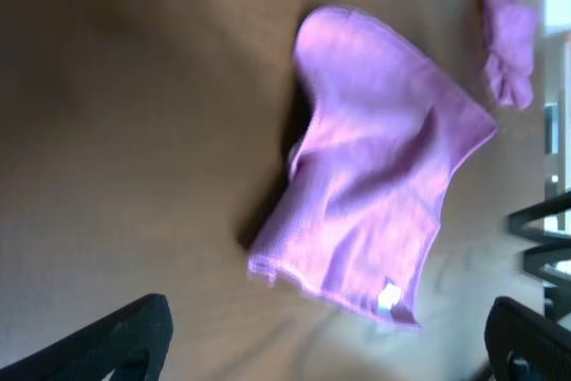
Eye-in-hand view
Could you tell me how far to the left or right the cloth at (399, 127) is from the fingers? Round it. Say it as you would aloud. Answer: right: seven centimetres
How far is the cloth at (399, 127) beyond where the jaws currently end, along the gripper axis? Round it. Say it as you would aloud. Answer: twenty-seven centimetres
